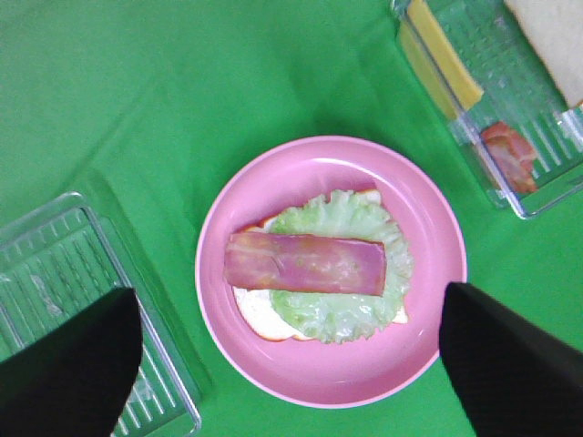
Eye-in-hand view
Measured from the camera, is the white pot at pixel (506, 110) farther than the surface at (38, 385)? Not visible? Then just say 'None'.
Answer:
None
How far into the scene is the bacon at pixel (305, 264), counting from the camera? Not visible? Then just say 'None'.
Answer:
0.346 m.
